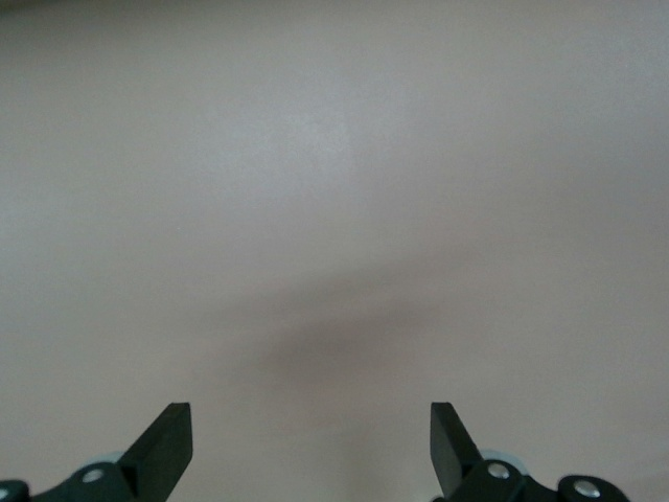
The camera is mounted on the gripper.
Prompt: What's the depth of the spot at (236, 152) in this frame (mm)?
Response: 574

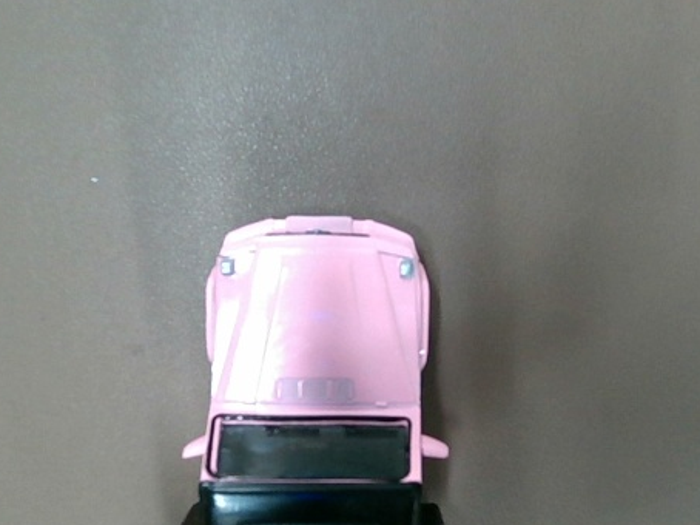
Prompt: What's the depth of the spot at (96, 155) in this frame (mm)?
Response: 159

